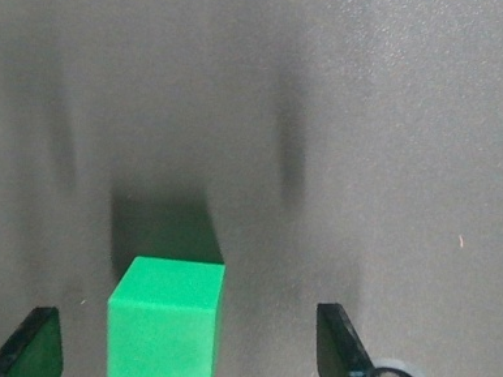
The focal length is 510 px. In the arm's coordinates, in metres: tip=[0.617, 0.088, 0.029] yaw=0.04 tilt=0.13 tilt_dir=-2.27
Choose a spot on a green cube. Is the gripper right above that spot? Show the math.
Green cube: at (166, 330)
Where the gripper would land: (190, 344)
Error right in the image ~ -0.008 m
Error up in the image ~ 0.005 m
Image right, in the arm's axes = (cos(yaw), sin(yaw)) = (cos(0.04), sin(0.04)) = (0.999, 0.040)
Image up, in the arm's axes = (-sin(yaw), cos(yaw)) = (-0.040, 0.999)
Move = error right * image right + error up * image up = -0.008 * (0.999, 0.040) + 0.005 * (-0.040, 0.999) = (-0.008, 0.005) m
New position = tip + move = (0.617, 0.088) + (-0.008, 0.005) = (0.609, 0.093) m
Distance to move = sqrt((-0.008)**2 + 0.005**2) = 0.009 m
Lined up (within 0.02 m)? 0.009 < 0.02, so yes
